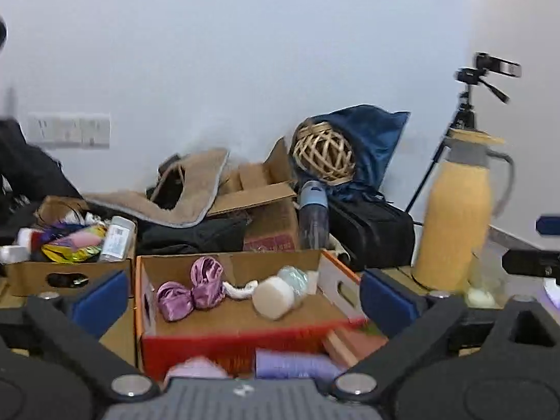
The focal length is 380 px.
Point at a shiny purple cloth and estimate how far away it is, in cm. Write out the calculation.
Position in the image: (176, 300)
Edge pixels: (157, 301), (221, 277)
Size in pixels = √((221 - 157)² + (301 - 277)²) = 68 px
Real size ≈ 10.2 cm
Distance from the camera = focal length · real size / size in pixels = 380 · 10.2 / 68 = 57.0 cm
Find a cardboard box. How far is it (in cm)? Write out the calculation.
Position in the image: (273, 207)
Edge pixels: (216, 198), (296, 194)
Size in pixels = √((296 - 216)² + (198 - 194)²) = 80 px
Real size ≈ 17.1 cm
Distance from the camera = focal length · real size / size in pixels = 380 · 17.1 / 80 = 81.2 cm
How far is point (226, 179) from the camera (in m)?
1.089
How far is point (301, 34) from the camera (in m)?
1.172
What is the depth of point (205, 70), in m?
1.120
